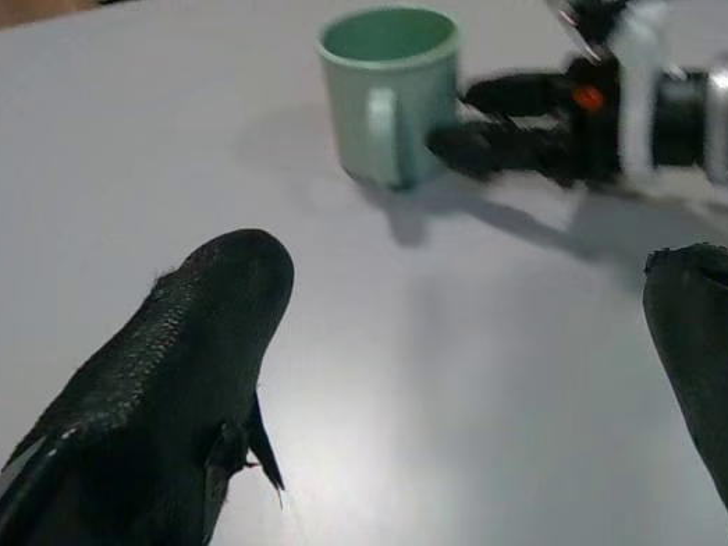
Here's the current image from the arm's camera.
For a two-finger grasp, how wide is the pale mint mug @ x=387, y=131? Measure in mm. 71 millimeters
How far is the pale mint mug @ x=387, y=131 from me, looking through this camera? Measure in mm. 297 millimeters
